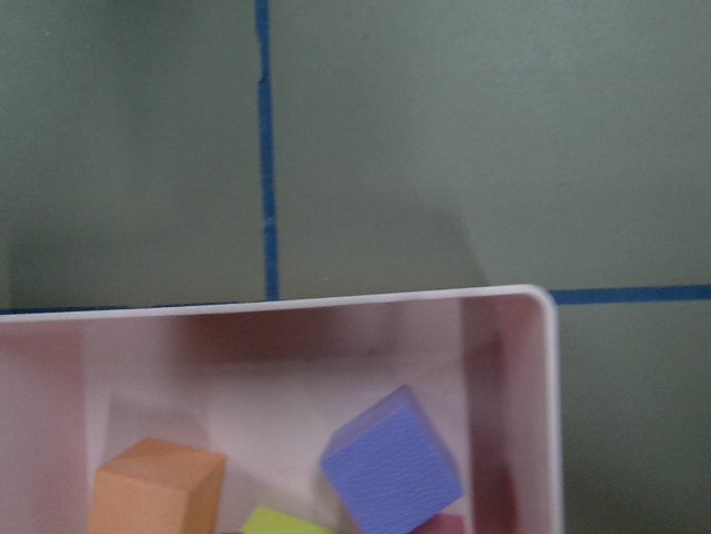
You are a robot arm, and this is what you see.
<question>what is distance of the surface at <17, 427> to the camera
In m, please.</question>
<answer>0.325</answer>
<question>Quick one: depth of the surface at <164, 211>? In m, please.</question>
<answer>0.382</answer>
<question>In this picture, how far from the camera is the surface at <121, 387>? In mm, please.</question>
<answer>381</answer>
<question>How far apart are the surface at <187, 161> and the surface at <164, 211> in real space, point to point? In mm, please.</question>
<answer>41</answer>
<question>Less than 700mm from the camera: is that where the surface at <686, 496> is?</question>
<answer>Yes.</answer>
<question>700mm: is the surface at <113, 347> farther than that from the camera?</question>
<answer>No.</answer>
